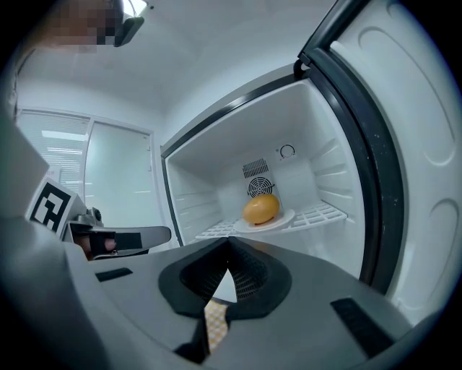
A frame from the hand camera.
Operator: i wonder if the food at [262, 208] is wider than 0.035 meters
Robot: yes
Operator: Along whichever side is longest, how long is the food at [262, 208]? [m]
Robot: about 0.090 meters
